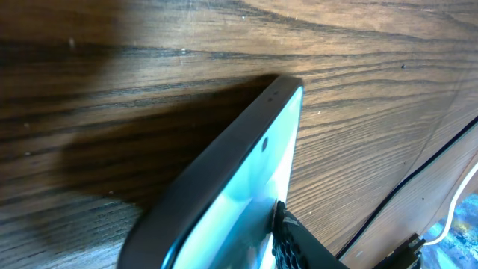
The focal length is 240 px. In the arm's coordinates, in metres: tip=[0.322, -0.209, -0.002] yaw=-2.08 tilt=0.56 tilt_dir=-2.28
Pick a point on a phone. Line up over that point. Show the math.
Phone: pixel (249, 149)
Spot straight below the gripper: (237, 220)
Error right in the picture ~ -0.002 m
Error up in the picture ~ 0.040 m
Picture right, in the arm's axes = (cos(yaw), sin(yaw)) = (cos(-2.08), sin(-2.08)) = (-0.487, -0.873)
Picture up, in the arm's axes = (-sin(yaw), cos(yaw)) = (0.873, -0.487)
Move = error right * picture right + error up * picture up = -0.002 * (-0.487, -0.873) + 0.040 * (0.873, -0.487) = (0.036, -0.018) m
Goal = tip + move = (0.322, -0.209) + (0.036, -0.018) = (0.358, -0.227) m
Distance to move = sqrt(0.036**2 + (-0.018)**2) = 0.040 m
Already lined up (within 0.02 m)? 0.040 >= 0.02, so no
